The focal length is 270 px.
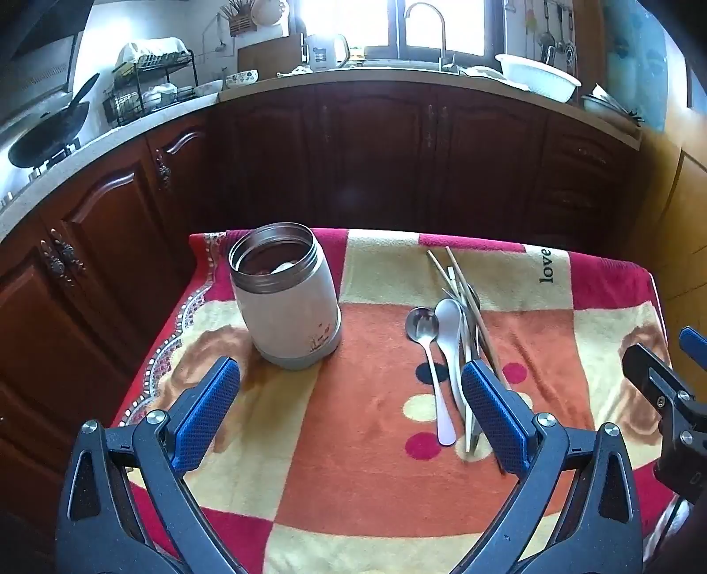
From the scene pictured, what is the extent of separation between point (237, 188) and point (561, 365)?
123.0 cm

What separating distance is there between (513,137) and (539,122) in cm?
12.5

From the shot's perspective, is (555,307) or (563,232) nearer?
(555,307)

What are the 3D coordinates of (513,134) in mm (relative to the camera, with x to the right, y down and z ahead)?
(568, -537, 711)

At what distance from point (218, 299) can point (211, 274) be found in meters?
0.065

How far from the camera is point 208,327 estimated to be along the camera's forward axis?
0.334 meters

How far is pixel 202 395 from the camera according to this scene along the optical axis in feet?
0.269

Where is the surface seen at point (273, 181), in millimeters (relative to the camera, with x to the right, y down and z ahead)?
(-317, -443, 1032)

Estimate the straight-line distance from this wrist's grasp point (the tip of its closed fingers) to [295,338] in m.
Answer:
0.134

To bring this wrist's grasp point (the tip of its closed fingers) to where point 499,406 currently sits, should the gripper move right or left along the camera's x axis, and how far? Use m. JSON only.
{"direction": "right", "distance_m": 0.051}

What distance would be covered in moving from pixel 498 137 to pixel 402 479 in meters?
0.998

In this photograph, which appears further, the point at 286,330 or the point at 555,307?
the point at 555,307

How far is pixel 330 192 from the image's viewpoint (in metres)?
1.037

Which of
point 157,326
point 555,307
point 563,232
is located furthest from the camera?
point 563,232

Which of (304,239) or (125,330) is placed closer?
(304,239)

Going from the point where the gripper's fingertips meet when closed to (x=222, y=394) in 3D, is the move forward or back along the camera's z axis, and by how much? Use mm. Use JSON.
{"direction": "back", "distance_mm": 36}

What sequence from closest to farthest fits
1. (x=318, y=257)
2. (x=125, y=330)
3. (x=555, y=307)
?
(x=318, y=257)
(x=555, y=307)
(x=125, y=330)

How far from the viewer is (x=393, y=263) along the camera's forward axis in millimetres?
352

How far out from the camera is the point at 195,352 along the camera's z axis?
0.307m

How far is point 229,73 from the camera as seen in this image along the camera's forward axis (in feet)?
3.536

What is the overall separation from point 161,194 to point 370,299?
0.758m

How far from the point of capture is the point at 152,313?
692 millimetres

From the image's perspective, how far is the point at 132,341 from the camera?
60.4 cm

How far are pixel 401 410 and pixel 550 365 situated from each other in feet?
0.646

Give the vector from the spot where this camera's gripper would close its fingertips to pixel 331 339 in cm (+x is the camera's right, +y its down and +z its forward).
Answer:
(-1.9, 1.9, 15.5)

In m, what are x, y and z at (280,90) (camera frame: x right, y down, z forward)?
(-0.247, -0.702, 0.755)

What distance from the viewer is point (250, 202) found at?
1.117m
